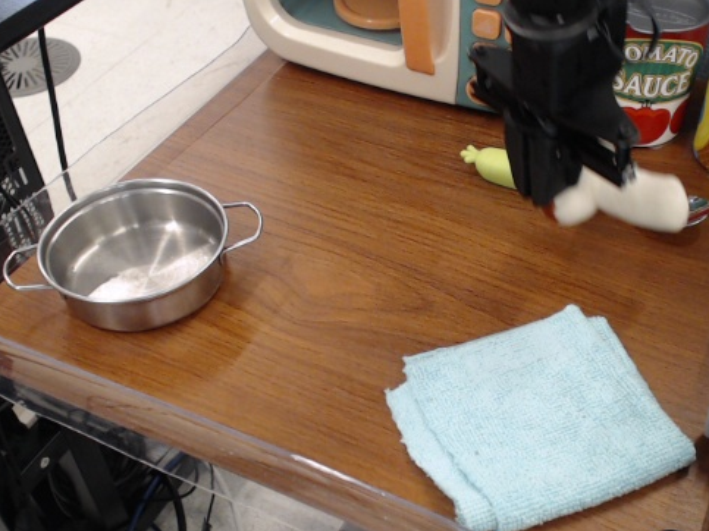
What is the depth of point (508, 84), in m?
0.415
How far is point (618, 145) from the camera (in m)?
0.385
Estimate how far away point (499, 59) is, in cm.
42.7
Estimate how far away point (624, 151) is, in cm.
39.1
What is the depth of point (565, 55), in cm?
37.9
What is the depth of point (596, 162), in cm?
40.6
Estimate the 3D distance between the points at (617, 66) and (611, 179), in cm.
5.3
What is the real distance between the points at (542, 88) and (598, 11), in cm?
4.0
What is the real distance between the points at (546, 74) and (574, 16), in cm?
2.8
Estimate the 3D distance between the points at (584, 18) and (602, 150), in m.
0.065
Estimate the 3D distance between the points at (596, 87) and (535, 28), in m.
0.055
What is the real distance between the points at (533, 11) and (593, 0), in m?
0.027
